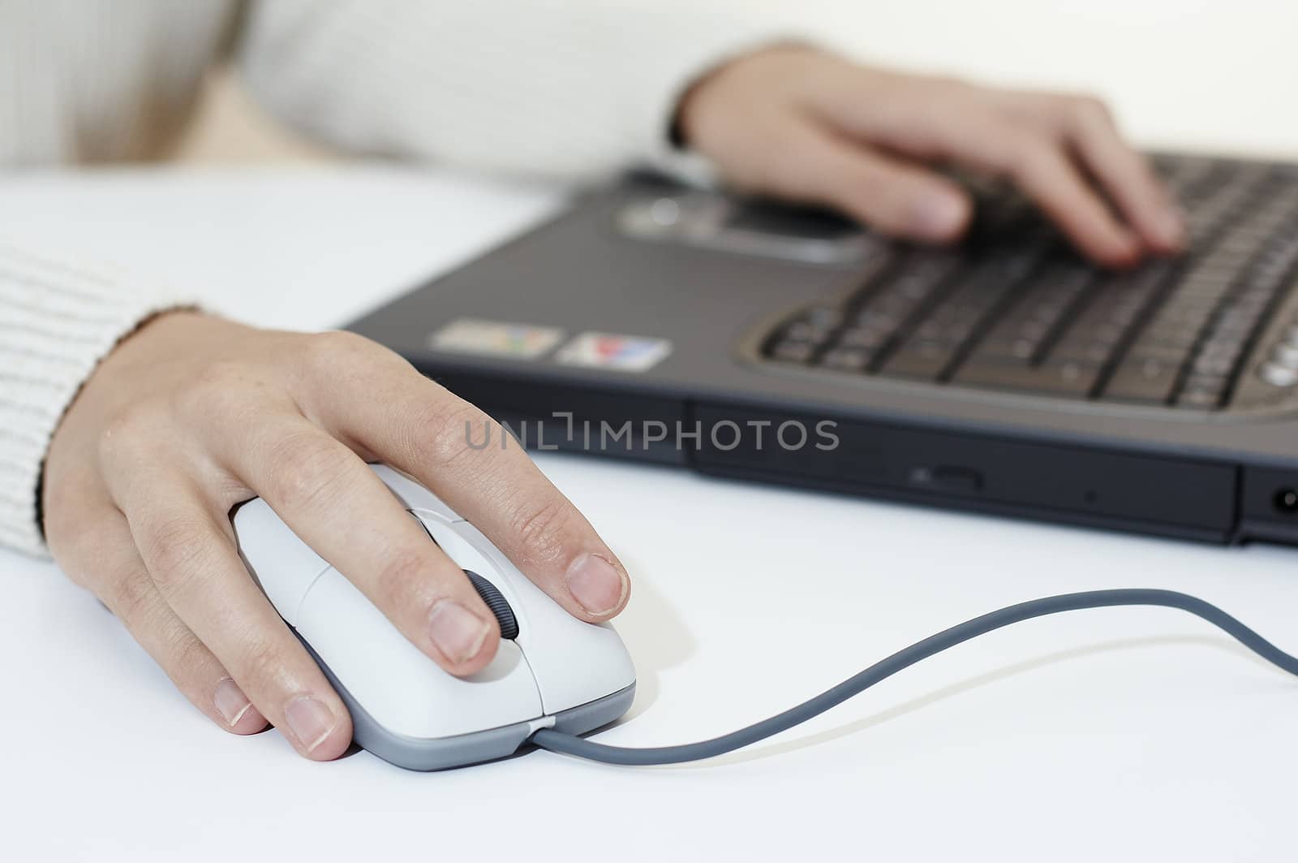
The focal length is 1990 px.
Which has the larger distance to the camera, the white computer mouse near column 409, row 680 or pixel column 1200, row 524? pixel column 1200, row 524
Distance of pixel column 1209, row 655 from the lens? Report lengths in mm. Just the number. 476
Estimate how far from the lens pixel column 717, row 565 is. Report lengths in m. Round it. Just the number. 0.53
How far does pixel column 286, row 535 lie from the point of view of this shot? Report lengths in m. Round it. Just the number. 0.47
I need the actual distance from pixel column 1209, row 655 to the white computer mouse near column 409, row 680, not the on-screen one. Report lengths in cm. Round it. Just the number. 19
